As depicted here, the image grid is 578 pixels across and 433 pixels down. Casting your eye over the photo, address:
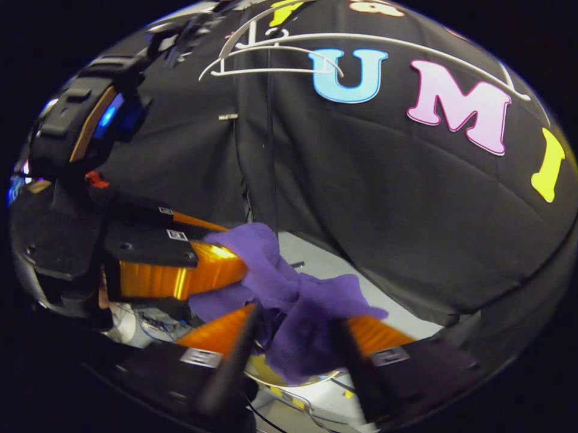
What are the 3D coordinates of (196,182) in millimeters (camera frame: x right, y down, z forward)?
(-470, -198, 886)

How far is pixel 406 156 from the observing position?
19.13 inches

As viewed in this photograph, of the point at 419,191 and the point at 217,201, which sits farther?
the point at 217,201

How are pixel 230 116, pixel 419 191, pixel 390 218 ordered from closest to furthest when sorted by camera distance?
pixel 419 191 < pixel 390 218 < pixel 230 116

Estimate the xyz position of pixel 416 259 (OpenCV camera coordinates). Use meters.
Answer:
(0.504, 0.191, 0.624)

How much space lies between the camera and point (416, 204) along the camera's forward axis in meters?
0.54

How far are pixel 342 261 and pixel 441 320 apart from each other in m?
0.65

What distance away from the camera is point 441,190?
44.9cm

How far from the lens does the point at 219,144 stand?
2.879 feet

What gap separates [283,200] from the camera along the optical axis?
3.411ft

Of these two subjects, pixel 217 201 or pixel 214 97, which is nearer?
pixel 214 97

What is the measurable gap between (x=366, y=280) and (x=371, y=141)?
0.72 m

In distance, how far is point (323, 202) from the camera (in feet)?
2.76

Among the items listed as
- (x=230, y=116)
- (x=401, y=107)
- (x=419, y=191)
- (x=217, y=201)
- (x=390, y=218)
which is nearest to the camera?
(x=401, y=107)

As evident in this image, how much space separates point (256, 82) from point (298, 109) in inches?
12.47

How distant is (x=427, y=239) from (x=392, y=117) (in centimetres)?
48.7

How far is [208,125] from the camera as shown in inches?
30.77

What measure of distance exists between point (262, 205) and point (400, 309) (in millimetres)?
994

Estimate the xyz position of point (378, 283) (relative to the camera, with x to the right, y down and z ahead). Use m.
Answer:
(0.432, 0.368, 0.808)

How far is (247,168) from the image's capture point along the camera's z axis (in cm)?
102.1

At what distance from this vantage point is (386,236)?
27.08 inches

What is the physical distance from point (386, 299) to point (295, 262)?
519mm

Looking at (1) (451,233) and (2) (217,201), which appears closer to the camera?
(1) (451,233)
